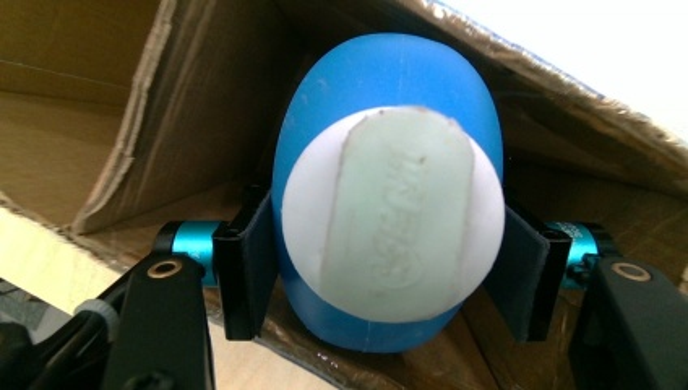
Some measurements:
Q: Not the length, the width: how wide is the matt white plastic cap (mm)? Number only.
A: 41
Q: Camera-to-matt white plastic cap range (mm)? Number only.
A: 64
